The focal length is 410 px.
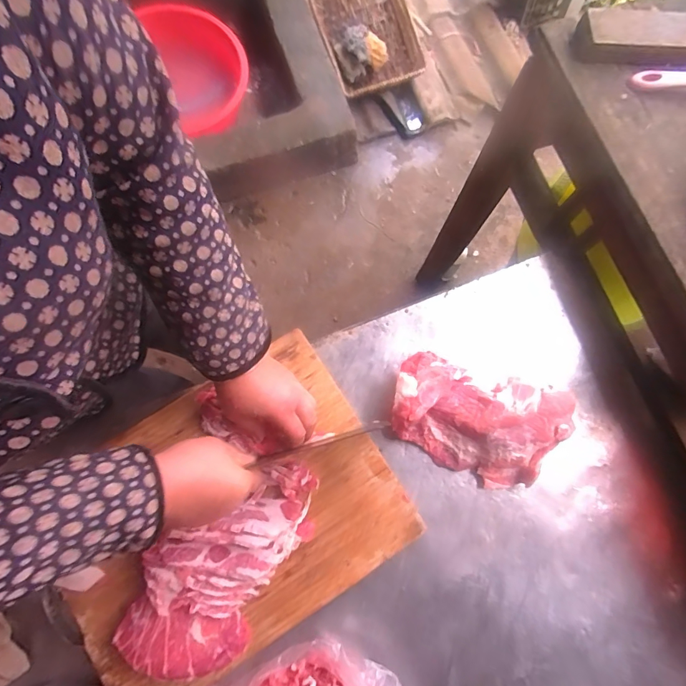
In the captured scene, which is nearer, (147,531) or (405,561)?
(147,531)

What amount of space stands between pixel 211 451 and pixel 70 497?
121 mm

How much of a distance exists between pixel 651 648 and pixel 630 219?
0.521 meters

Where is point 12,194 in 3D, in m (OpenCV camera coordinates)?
(-0.151, -0.068, 0.199)

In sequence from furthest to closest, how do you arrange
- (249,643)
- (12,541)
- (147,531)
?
1. (249,643)
2. (147,531)
3. (12,541)

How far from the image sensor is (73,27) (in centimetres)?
21.2

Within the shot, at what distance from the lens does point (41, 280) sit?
225 millimetres

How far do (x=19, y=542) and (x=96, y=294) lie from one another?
0.579 ft

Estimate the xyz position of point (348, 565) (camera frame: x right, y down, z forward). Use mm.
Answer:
(8, 264, 488)

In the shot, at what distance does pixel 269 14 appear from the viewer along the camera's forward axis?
135.7 centimetres

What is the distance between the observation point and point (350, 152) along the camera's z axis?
1.270m

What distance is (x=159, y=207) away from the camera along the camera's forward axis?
314mm

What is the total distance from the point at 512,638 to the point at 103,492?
0.482 meters

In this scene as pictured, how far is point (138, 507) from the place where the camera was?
334 mm

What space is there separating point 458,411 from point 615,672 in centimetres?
36.1

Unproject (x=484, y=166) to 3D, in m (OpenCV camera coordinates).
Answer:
(0.269, -0.332, 0.776)

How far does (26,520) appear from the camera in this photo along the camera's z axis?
0.291 m

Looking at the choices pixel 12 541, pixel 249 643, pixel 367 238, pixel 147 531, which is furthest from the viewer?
pixel 367 238

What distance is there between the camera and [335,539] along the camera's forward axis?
19.41 inches

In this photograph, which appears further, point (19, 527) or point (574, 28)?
point (574, 28)

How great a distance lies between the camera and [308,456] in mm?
519

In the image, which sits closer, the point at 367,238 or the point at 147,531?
the point at 147,531

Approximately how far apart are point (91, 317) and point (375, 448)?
34.6cm
